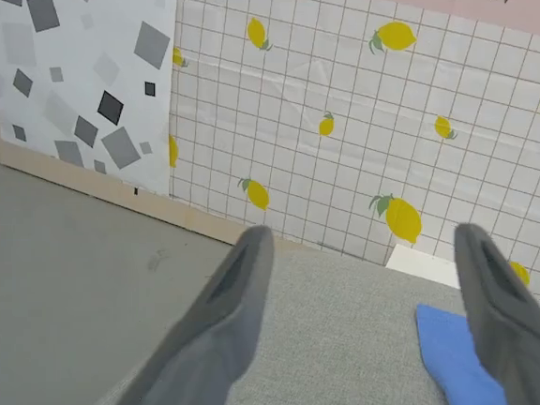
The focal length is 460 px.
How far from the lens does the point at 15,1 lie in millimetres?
1201

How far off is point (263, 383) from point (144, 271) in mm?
799

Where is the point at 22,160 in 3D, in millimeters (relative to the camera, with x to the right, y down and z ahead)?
(-679, -116, 1387)

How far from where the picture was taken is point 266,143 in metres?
1.048

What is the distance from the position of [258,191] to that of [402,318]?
73.0cm

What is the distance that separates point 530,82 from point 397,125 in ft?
0.844

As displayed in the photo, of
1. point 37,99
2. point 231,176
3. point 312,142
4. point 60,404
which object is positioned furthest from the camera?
point 37,99

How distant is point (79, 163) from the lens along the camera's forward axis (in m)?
1.301

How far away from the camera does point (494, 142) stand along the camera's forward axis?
837mm

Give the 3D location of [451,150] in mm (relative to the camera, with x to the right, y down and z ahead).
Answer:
(359, -106, 877)

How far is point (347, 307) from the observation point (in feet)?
1.341

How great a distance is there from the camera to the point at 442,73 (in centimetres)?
84.0

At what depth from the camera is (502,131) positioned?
824 millimetres

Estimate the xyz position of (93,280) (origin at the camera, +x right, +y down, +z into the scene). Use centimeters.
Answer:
(-36.5, 16.3, 102.7)

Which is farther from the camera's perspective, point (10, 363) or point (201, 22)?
point (201, 22)

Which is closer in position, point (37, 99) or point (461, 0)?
point (461, 0)

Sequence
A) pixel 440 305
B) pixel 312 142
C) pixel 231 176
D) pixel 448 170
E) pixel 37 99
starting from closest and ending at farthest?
pixel 440 305
pixel 448 170
pixel 312 142
pixel 231 176
pixel 37 99

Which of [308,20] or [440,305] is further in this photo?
[308,20]

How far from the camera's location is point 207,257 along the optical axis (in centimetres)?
114.6

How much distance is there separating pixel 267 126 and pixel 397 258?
15.87 inches

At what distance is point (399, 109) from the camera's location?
0.897m

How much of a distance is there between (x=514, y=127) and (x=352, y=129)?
1.043ft

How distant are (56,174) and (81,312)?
1.778ft
